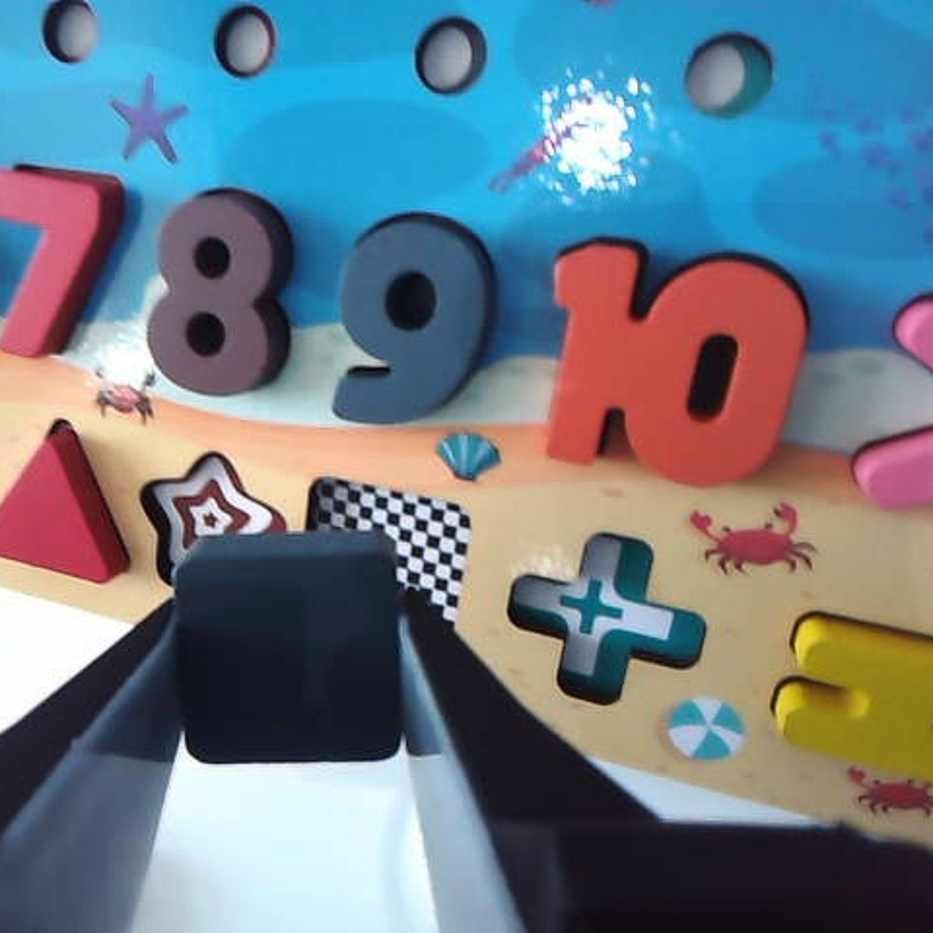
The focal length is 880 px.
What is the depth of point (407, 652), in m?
0.116
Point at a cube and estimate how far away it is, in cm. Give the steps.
Pixel: (290, 648)
Edge pixels: (286, 533), (293, 762)
Size in the image = sqrt((293 - 286)^2 + (762 - 533)^2) = 229 px
Real size ≈ 3.4 cm
Distance = focal length * real size / size in the image = 880 * 3.4 / 229 = 13.1 cm
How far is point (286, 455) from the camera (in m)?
0.181
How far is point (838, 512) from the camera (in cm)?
15.0
